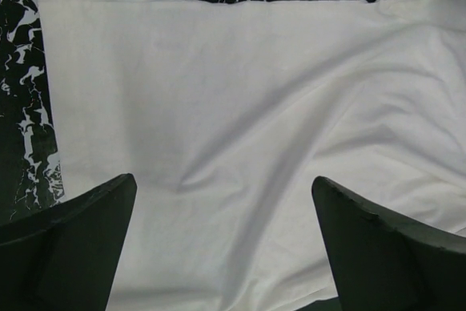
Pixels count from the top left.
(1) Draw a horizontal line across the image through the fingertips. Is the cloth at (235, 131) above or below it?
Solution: In the image, the cloth at (235, 131) is above the fingertips.
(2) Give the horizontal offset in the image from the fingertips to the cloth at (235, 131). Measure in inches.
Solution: Something like 0.3 in right.
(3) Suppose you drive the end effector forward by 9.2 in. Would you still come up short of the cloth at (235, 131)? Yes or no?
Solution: No
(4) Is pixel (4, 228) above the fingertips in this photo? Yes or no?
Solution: No.
